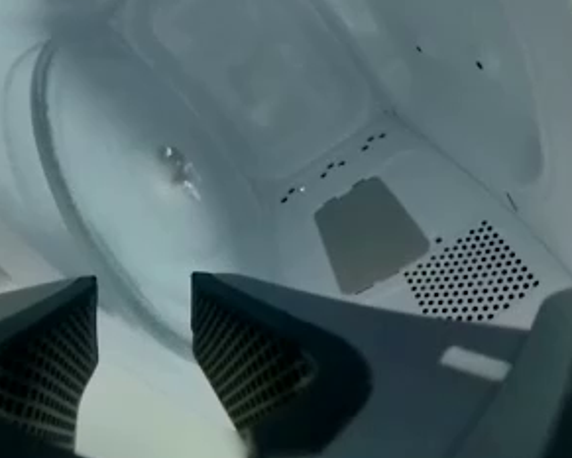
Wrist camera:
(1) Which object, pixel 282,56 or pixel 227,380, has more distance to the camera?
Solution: pixel 282,56
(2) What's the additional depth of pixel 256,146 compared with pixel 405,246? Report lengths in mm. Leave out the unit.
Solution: 109
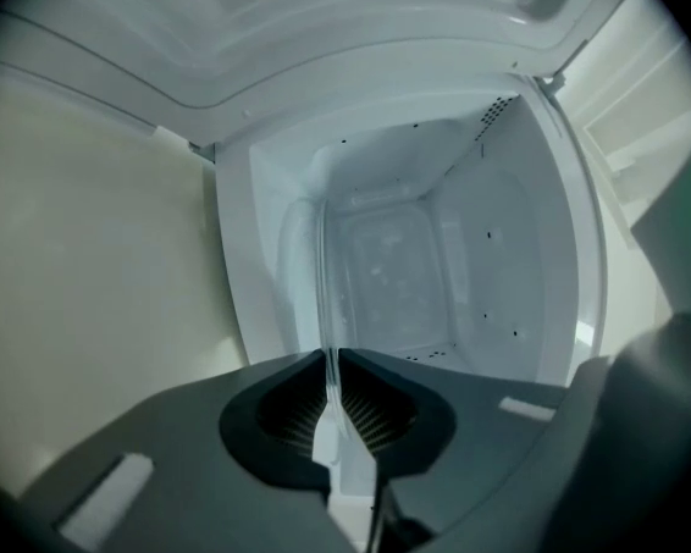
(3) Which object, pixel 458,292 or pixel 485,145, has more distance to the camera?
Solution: pixel 458,292
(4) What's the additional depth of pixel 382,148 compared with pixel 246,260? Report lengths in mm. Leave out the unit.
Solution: 63
